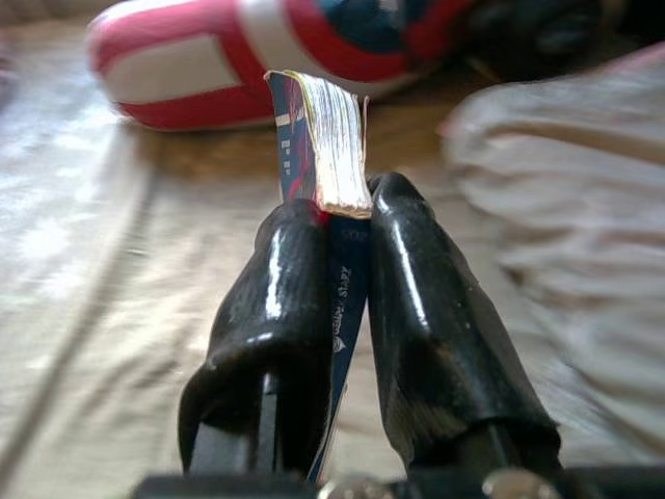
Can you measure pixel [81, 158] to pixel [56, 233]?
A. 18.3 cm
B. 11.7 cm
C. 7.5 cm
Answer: A.
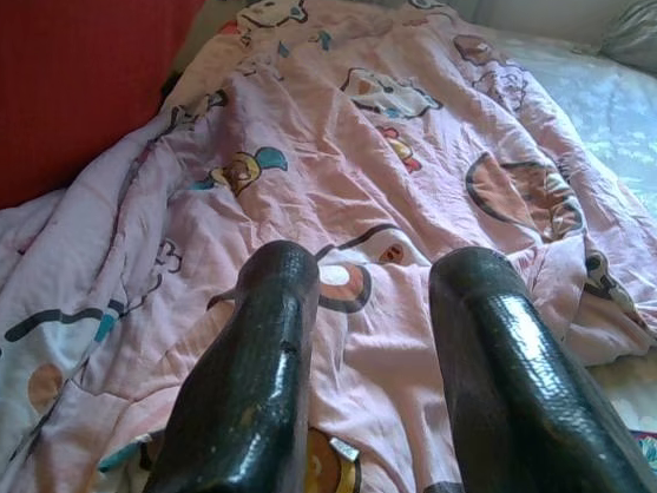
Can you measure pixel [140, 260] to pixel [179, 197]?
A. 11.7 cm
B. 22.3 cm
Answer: A.
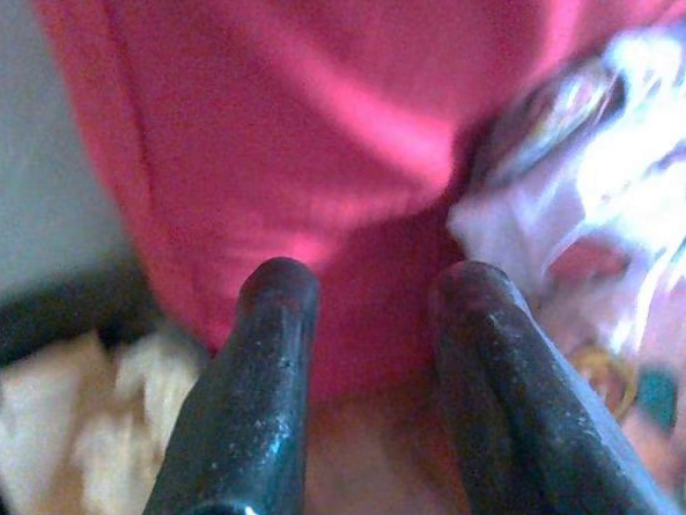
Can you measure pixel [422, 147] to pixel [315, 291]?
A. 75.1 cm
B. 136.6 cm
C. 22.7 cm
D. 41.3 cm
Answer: C.
